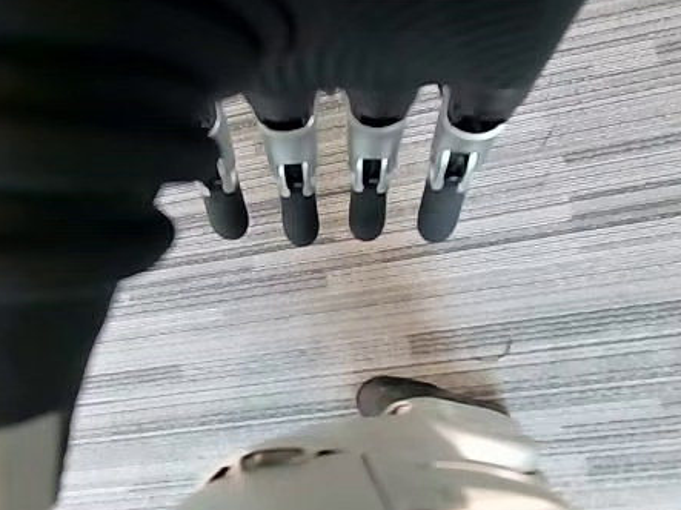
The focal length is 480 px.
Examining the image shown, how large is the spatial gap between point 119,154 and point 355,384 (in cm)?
52.4

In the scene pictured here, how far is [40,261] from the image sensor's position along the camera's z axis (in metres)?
0.055

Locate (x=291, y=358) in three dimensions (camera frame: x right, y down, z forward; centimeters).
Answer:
(-5.9, 12.4, 56.4)

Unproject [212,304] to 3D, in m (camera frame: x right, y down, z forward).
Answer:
(-0.155, 0.061, 0.578)

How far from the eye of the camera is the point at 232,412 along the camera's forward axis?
567mm

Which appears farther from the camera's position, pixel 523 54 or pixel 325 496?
pixel 325 496

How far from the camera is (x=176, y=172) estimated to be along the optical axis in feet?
0.246

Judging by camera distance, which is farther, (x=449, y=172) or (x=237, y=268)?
(x=237, y=268)

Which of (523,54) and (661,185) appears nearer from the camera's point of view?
(523,54)

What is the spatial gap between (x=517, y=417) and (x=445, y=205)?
45.5cm

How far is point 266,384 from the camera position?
566 mm

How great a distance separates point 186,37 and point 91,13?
0.053 ft

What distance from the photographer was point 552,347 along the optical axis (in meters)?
0.543

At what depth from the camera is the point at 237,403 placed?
56.7 centimetres

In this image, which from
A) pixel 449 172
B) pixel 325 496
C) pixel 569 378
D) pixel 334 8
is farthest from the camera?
pixel 569 378

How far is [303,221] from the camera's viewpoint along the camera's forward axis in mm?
221

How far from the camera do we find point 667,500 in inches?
20.56

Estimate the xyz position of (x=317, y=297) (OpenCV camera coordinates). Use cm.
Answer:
(-2.7, 5.0, 56.7)

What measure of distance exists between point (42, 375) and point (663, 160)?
0.619 metres

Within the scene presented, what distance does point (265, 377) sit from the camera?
22.28 inches

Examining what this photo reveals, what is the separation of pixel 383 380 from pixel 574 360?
209 mm

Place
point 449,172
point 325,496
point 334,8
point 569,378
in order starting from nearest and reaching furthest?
point 334,8
point 449,172
point 325,496
point 569,378

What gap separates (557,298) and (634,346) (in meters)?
0.095
